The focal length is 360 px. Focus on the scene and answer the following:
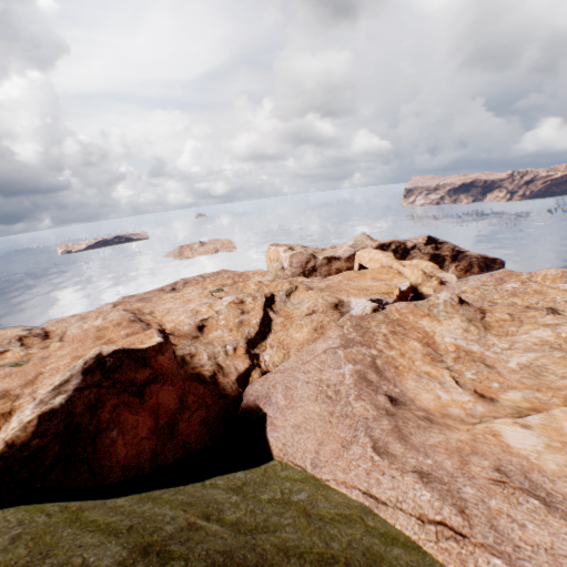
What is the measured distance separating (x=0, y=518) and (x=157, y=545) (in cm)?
506

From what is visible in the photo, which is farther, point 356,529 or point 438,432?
point 438,432

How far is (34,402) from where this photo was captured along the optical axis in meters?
15.7

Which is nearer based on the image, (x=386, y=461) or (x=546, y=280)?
(x=386, y=461)

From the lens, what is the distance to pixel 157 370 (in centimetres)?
2314

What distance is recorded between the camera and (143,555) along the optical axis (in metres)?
9.89

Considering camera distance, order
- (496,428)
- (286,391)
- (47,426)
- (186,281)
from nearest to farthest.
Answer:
(47,426) < (496,428) < (286,391) < (186,281)

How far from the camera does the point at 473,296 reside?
47372 mm

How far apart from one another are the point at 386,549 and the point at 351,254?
65551 mm

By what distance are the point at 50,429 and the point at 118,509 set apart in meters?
4.66

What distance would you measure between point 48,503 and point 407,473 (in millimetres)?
15767

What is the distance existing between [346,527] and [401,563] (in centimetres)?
238

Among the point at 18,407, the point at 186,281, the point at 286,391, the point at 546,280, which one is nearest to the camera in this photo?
the point at 18,407

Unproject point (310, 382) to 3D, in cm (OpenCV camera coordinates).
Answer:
(209, 817, 2900)

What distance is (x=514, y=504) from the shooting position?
15.6 metres

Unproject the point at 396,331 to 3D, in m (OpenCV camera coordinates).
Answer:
(10.68, 4.67, 34.47)

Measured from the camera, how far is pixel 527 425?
20481 millimetres

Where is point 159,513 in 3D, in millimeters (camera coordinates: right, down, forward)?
(-4760, 8792, 13036)

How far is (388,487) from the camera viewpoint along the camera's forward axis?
17344 millimetres

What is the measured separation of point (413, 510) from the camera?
52.9ft

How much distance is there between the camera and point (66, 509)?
11965 millimetres

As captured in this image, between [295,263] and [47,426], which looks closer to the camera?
[47,426]

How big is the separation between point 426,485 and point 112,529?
13.6m
